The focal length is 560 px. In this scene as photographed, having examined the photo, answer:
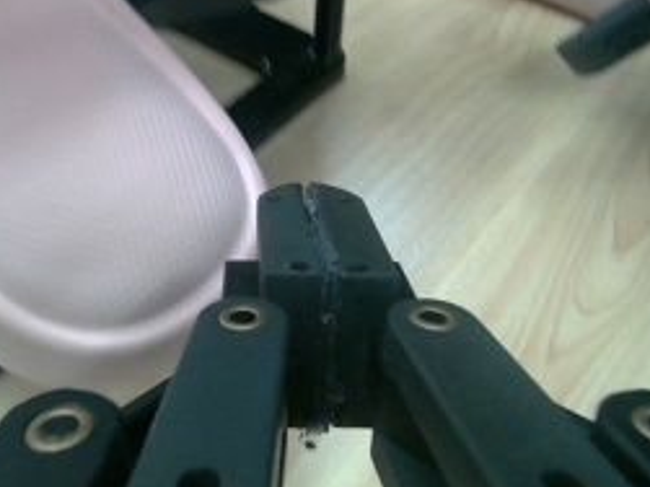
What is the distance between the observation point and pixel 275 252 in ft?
0.303

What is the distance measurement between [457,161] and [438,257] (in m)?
0.064

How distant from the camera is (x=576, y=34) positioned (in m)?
0.267

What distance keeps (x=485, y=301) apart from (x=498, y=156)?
0.303 feet

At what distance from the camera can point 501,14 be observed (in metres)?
0.388

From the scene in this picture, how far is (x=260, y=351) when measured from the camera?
71 millimetres

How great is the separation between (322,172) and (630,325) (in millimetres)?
158

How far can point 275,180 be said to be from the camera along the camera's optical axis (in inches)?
11.46

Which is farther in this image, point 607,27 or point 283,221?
point 607,27

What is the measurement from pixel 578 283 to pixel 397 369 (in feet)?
0.722

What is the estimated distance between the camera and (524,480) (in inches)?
2.08

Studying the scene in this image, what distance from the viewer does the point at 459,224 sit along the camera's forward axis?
28.3cm

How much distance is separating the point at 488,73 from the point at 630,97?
0.269 feet

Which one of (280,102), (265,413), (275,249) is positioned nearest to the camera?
(265,413)

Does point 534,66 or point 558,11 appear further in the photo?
point 558,11

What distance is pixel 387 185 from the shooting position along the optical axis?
29.4 cm

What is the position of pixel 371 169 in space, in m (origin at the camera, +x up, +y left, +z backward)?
(0.039, -0.024, -0.300)

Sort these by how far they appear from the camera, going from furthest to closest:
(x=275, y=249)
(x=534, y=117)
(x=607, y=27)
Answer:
(x=534, y=117) > (x=607, y=27) > (x=275, y=249)

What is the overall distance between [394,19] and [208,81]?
0.135m

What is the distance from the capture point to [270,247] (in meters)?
0.094

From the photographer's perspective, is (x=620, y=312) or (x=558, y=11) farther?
(x=558, y=11)

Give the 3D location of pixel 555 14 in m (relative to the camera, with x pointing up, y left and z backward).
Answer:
(0.154, -0.154, -0.393)

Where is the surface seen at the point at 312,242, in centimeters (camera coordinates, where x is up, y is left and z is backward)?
(0.0, 0.2, -9.7)
